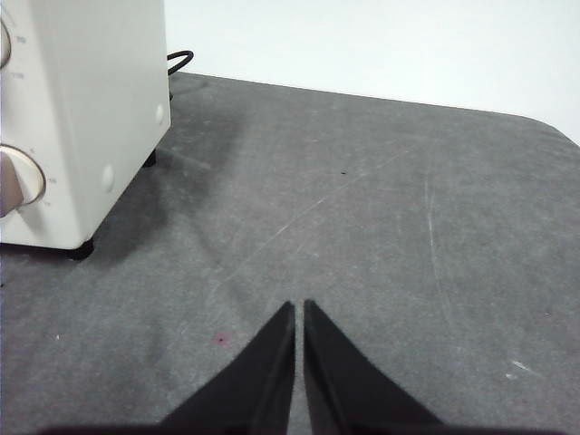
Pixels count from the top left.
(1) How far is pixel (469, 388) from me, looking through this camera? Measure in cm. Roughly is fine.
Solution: 24 centimeters
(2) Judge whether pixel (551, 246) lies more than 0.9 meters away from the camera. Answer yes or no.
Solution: No
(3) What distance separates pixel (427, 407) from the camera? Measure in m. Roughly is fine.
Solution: 0.23 meters
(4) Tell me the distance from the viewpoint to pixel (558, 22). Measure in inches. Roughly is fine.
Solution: 24 inches
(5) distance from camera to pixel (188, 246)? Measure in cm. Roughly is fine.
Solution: 32 centimeters
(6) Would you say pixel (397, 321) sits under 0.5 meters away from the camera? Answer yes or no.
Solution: Yes
